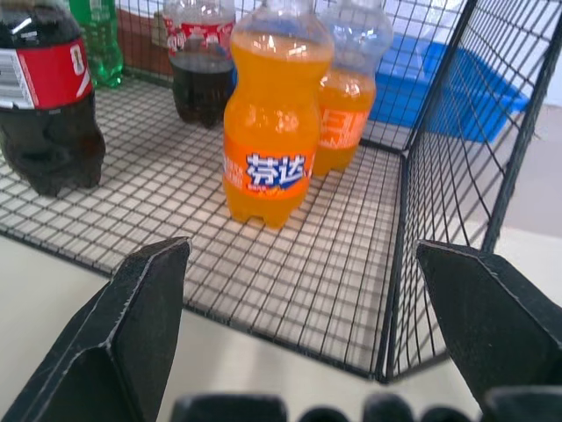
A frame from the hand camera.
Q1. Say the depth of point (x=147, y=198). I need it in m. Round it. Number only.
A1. 0.27

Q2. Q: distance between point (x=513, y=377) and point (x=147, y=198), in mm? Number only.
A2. 251

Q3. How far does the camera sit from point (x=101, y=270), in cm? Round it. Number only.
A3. 21

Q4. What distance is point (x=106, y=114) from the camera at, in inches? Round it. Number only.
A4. 14

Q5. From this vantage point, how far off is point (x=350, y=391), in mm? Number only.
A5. 174

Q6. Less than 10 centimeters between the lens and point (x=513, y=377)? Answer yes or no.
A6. Yes

